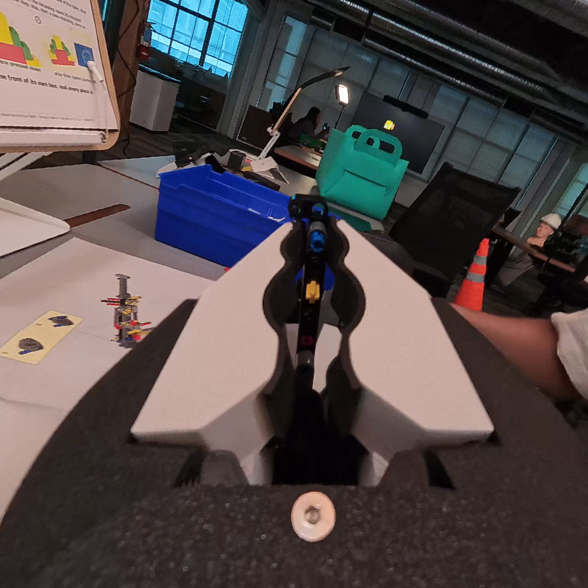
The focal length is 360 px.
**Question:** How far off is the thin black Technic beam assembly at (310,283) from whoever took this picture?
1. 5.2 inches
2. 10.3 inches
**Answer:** 1

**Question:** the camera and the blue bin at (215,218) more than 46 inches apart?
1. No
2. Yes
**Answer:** 1

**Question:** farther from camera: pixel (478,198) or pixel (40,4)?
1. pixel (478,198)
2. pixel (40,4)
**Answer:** 1

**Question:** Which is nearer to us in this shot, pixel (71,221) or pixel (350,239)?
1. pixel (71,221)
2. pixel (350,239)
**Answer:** 2

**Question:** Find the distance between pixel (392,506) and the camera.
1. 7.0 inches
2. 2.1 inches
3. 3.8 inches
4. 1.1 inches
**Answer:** 2

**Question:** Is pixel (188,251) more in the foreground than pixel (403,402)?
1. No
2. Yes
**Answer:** 1

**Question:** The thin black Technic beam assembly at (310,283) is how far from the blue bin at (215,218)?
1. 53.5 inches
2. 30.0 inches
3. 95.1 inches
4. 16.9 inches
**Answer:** 4

